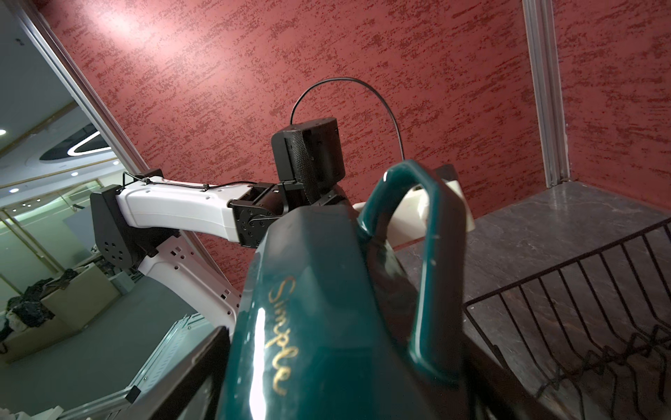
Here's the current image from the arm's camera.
- claw tip to the dish rack at (574, 327) distance: 44 cm
